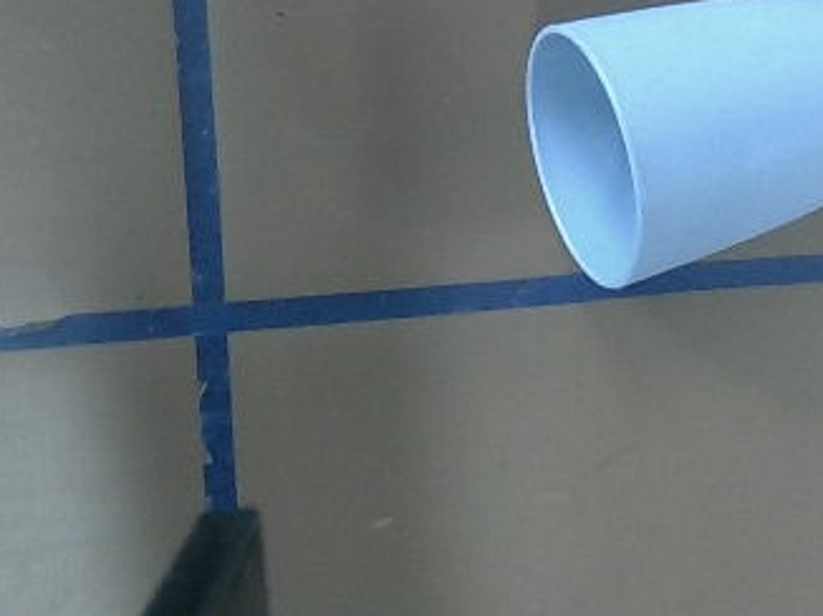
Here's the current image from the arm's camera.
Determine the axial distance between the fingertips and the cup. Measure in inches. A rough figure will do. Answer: approximately 7 in
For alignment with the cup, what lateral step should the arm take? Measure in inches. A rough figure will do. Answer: right: 1 in
